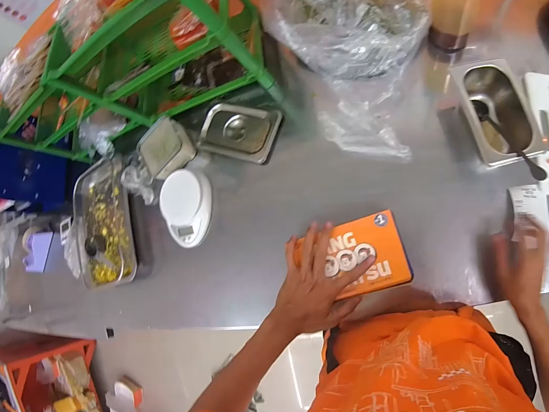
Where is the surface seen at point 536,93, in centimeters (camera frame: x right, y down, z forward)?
(46.7, -23.5, 42.7)

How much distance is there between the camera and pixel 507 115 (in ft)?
1.41

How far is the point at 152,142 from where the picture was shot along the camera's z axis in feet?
2.14

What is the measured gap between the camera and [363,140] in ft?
1.67

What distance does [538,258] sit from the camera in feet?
1.13

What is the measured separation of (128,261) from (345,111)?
0.57 meters

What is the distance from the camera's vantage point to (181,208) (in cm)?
64.3

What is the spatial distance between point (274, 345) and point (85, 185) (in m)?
0.69

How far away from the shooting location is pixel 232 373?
16.40 inches

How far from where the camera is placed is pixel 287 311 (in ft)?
1.52

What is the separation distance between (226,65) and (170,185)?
0.27 m

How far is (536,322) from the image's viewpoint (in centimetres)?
32.1

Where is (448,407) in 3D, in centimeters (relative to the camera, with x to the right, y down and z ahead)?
(14.5, 17.9, 21.1)

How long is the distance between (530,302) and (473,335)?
11.2 centimetres

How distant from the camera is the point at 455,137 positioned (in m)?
0.55

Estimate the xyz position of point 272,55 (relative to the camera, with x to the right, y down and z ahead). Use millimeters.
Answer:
(-22, -344, 681)
